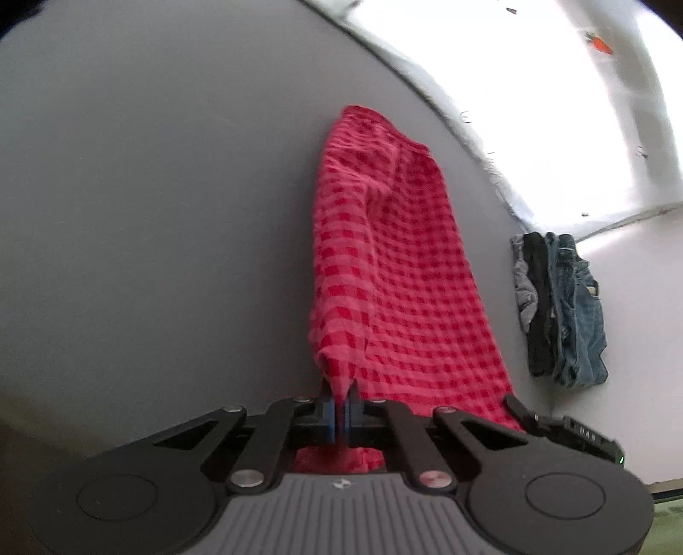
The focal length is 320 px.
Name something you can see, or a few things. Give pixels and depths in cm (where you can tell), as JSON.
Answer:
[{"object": "grey table", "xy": [150, 214], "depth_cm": 19.9}, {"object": "red checked garment", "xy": [397, 273]}]

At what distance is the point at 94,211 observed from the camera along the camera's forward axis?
0.169 m

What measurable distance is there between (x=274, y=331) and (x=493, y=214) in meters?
0.601

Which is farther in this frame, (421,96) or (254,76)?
(421,96)

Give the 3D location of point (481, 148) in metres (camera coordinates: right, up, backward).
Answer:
(0.335, 0.380, -0.650)

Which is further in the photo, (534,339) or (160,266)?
(534,339)

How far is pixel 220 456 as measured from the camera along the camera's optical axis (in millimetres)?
71

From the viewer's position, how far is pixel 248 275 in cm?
24.5

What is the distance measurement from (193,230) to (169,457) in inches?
7.74

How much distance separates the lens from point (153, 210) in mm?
201

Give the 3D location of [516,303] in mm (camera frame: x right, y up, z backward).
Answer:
(380, 9, -629)

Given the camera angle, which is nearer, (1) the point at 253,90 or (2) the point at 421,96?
(1) the point at 253,90

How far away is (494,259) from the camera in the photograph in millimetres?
583

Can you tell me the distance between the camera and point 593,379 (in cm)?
58.0

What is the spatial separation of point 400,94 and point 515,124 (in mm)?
281

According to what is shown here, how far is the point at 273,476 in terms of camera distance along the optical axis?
0.201ft

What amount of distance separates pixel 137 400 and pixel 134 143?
19.7cm

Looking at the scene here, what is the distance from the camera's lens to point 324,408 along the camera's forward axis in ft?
0.344
